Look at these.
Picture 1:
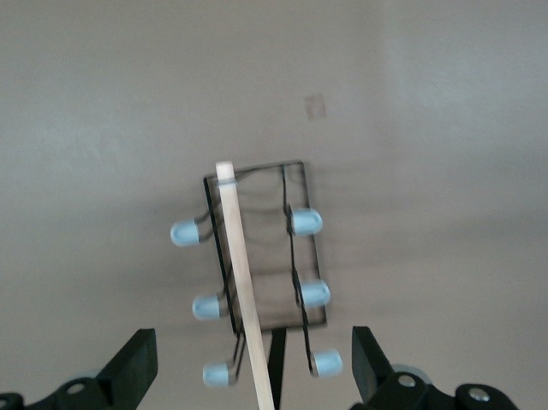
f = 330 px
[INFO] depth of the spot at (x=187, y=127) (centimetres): 42
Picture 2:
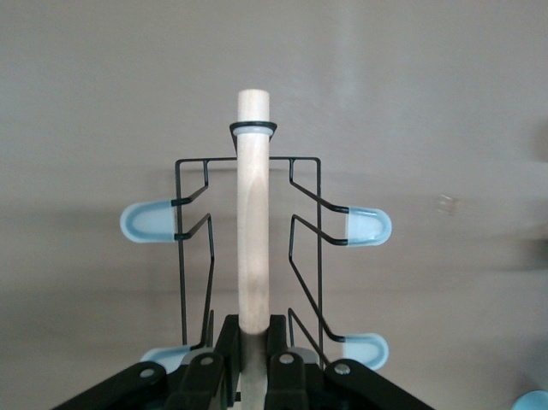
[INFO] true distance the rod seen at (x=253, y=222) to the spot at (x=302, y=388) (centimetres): 6
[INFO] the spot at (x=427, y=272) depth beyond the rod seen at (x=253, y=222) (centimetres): 30
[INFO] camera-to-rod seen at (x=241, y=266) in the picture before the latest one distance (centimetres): 28
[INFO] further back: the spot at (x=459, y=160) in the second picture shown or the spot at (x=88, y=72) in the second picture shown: spot at (x=459, y=160) in the second picture shown
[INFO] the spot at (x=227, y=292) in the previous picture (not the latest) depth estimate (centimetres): 45
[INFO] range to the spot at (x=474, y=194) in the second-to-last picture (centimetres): 42
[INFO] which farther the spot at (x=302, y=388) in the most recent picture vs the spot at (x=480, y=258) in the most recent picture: spot at (x=480, y=258) in the most recent picture
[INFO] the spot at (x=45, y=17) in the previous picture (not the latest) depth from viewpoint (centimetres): 41
